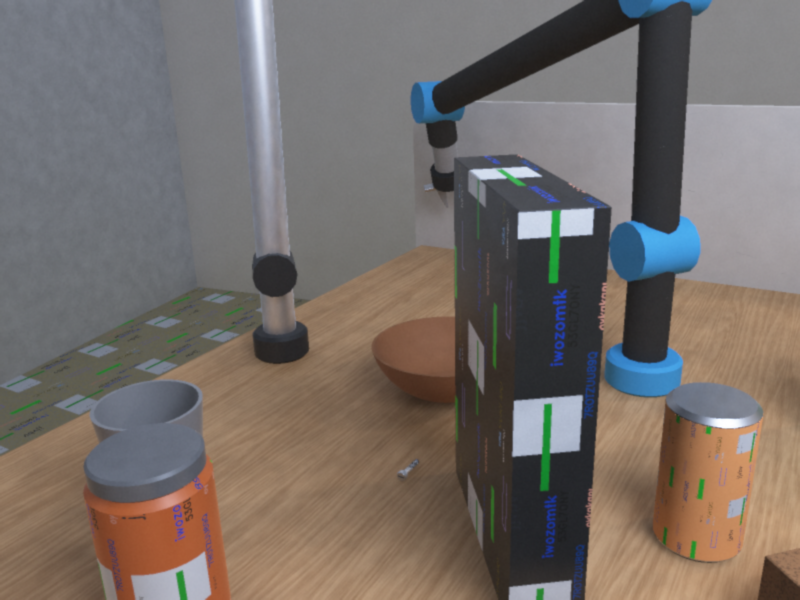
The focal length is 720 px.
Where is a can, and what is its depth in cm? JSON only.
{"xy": [706, 470], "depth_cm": 51.6}
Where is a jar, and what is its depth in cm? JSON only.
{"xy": [156, 515], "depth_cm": 43.4}
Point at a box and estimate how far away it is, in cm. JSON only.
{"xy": [528, 368], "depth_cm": 42.4}
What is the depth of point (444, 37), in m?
2.991
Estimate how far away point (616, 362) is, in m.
0.802
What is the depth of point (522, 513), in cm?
45.8
